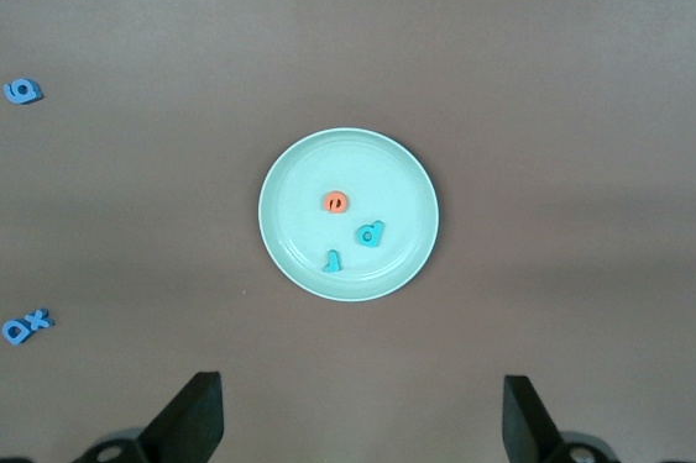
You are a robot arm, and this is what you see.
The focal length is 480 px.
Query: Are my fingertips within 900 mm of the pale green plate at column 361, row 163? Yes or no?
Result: yes
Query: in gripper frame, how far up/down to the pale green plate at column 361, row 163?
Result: 70 mm up
